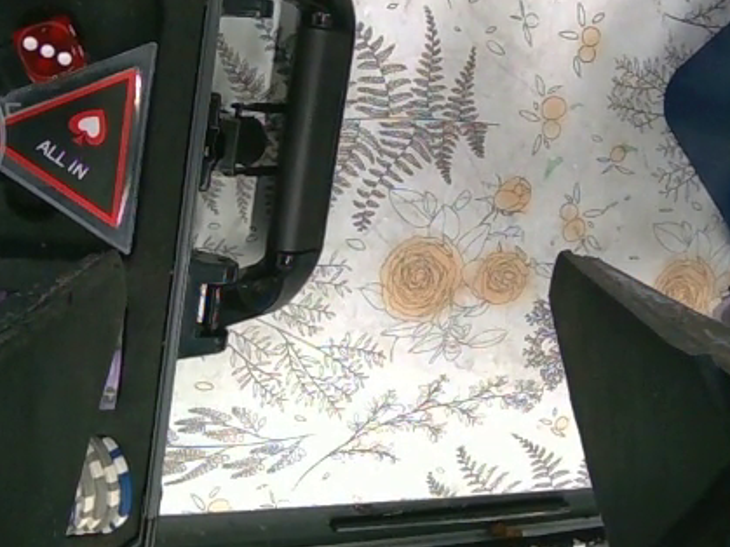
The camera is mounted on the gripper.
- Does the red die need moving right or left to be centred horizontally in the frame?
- right
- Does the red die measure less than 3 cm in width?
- yes
